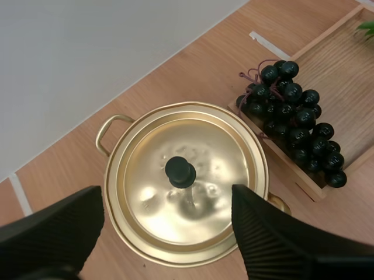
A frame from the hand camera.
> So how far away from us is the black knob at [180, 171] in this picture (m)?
0.208 m
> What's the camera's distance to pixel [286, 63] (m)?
0.270 m
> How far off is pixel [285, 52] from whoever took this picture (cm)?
35.4 cm
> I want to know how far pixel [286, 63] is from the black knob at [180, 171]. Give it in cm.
18.4 cm
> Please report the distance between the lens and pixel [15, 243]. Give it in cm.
6.3 cm
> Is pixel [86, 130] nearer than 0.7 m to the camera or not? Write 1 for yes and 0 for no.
1
